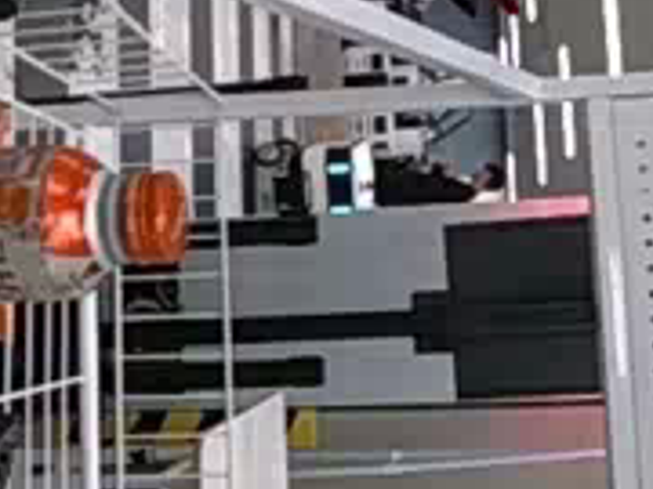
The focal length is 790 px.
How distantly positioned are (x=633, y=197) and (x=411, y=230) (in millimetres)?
1615

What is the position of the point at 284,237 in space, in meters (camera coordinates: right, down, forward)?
(-0.090, -0.017, 1.701)

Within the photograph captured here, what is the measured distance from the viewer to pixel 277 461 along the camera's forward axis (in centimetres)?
163.3

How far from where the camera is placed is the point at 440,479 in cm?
211.0

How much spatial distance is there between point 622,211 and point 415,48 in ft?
0.63

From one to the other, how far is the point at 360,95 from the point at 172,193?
0.25 meters

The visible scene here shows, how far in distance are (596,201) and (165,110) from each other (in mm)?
301

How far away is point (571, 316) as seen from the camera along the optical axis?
1.37m

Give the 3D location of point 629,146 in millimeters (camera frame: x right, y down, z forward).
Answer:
(194, -63, 500)

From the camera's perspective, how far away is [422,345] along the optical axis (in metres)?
1.40

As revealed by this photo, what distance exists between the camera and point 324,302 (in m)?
2.15

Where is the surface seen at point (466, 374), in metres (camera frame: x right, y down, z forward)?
(0.262, 0.244, 1.483)

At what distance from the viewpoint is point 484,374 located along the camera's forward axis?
58.08 inches

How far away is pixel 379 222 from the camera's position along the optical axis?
2138 millimetres

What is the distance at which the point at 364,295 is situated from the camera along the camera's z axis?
212.9 cm

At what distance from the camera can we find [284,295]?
2181 millimetres
